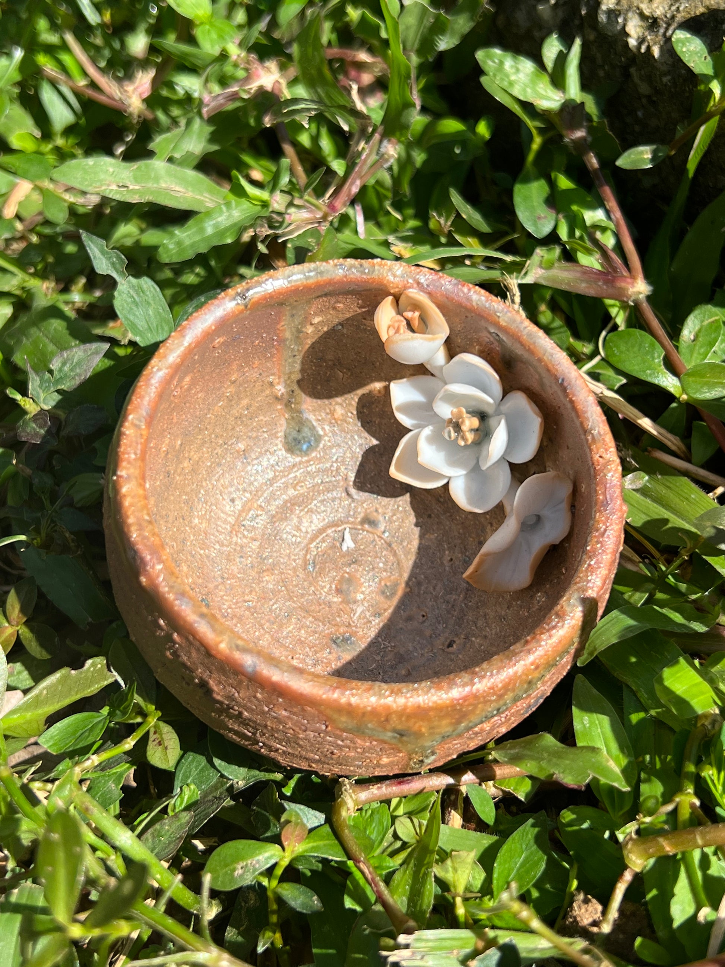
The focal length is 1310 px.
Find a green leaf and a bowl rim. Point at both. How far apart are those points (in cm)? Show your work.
Green leaf: at (142, 183), depth ≈ 29.5 cm
Bowl rim: at (363, 692), depth ≈ 21.9 cm
Gap across the image ≈ 11.4 cm
Depth gap = 29.5 − 21.9 = 7.6 cm
Straight-line distance = √(gap across the image² + depth gap²) = √(11.4² + 7.6²) = 13.7 cm
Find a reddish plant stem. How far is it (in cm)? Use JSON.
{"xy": [433, 781], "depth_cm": 26.0}
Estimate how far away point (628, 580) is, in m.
0.282
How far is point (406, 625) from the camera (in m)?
0.288
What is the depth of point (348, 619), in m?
0.289
